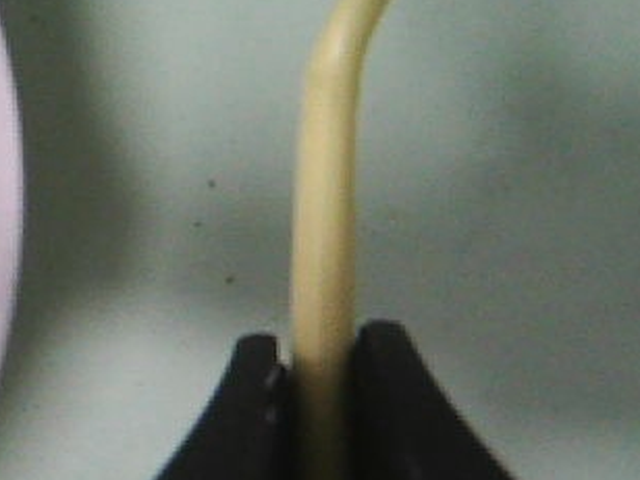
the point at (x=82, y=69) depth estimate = 18 cm
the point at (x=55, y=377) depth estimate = 18 cm
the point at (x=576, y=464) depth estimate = 19 cm
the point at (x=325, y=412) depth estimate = 11 cm
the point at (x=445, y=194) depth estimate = 18 cm
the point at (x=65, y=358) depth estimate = 18 cm
